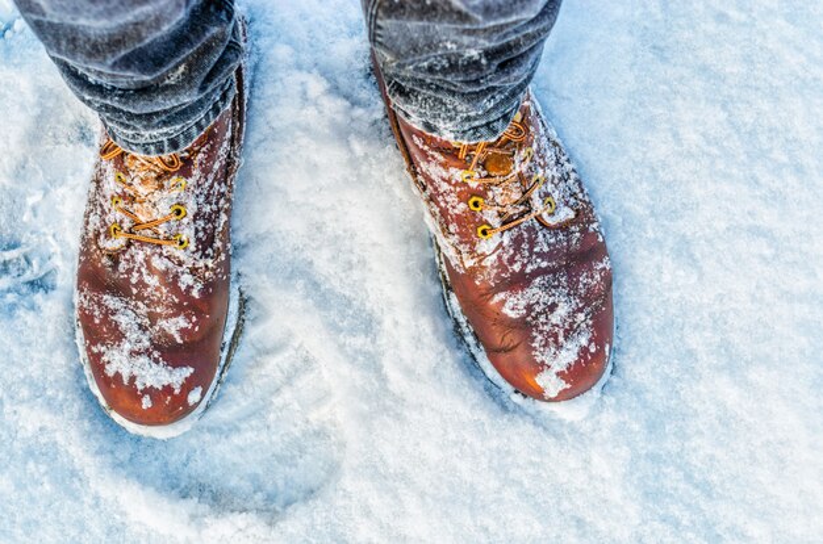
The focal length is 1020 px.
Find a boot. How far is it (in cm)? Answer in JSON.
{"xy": [161, 279], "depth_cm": 70.1}
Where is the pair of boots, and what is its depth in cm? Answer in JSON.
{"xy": [475, 233], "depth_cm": 71.9}
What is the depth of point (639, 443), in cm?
77.6
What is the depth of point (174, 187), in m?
0.69
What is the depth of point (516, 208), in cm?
71.5
